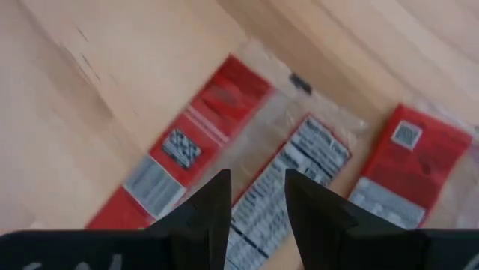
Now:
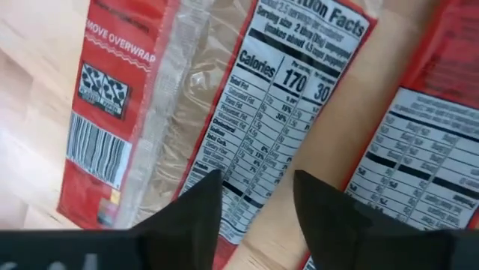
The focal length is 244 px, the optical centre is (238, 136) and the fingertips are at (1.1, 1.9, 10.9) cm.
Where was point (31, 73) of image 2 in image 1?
[114, 113]
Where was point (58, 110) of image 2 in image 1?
[122, 145]
